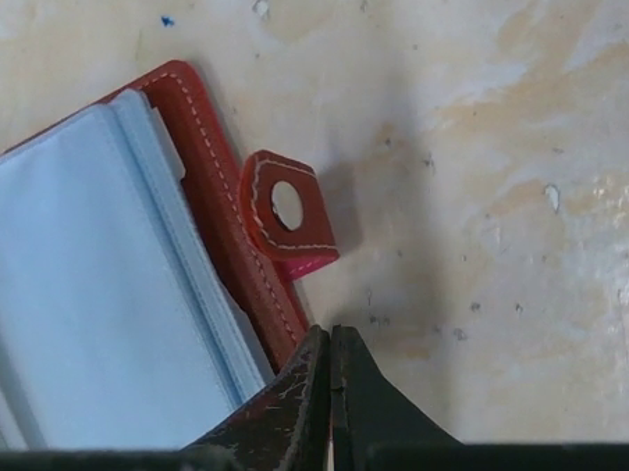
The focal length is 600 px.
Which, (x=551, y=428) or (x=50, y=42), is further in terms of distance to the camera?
(x=50, y=42)

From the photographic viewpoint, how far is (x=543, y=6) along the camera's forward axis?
0.136 metres

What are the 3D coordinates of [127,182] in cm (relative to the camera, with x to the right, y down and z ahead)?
(-4.6, -1.3, 15.3)

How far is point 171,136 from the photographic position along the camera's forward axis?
15.6 centimetres

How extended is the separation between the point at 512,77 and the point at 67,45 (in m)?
0.117

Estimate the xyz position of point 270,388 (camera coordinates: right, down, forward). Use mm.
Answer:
(-7, 26, 102)

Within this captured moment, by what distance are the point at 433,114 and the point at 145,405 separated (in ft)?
0.341

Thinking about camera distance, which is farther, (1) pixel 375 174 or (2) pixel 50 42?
(2) pixel 50 42

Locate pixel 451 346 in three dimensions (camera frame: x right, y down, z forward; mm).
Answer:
(34, 27, 145)

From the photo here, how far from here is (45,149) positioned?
0.515ft

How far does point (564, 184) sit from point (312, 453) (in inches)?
3.69

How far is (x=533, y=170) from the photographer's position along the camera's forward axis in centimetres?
13.8

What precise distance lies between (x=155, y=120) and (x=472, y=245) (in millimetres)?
84

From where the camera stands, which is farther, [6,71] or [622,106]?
[6,71]

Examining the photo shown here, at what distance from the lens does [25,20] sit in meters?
0.170

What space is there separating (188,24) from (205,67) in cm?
1.2

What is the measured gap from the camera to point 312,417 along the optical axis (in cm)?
8.8

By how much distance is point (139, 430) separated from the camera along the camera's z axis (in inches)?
6.25

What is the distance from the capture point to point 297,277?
0.153 meters

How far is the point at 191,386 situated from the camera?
0.155 metres

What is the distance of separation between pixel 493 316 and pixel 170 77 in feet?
0.332
